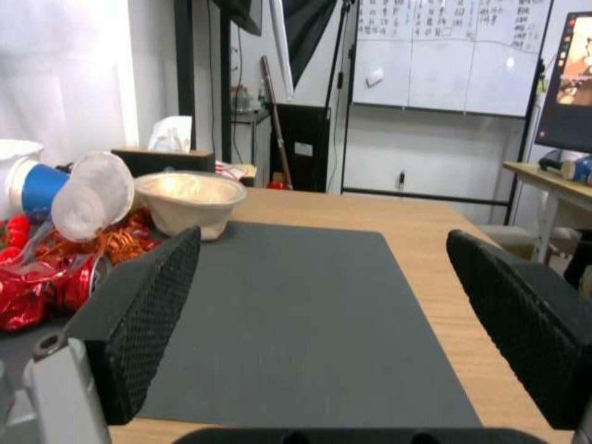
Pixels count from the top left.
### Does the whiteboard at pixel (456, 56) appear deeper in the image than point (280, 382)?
yep

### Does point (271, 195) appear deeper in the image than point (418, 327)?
yep

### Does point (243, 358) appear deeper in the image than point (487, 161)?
nope

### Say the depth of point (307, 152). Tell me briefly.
Looks like 2.89 m.

